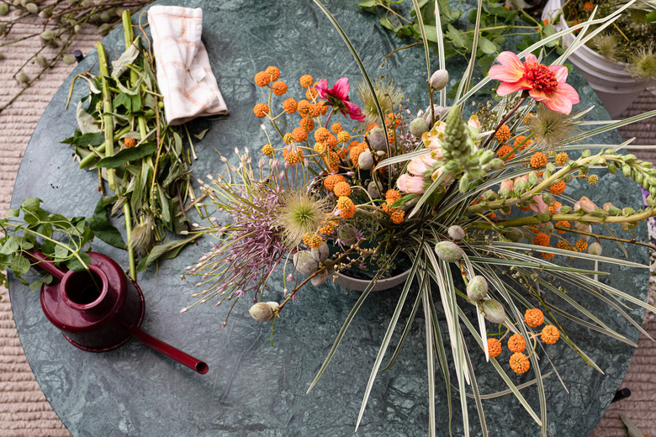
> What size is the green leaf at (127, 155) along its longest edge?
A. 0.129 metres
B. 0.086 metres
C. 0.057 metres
B.
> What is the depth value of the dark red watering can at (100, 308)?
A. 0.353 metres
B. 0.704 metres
B.
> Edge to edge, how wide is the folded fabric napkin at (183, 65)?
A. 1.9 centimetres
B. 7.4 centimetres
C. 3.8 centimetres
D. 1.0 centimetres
B.
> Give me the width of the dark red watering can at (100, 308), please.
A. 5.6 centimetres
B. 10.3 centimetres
B.
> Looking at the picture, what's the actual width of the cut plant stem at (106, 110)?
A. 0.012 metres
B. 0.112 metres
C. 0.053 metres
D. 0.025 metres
A.
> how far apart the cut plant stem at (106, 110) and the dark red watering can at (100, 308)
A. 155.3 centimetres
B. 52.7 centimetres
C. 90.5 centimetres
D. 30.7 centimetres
D.
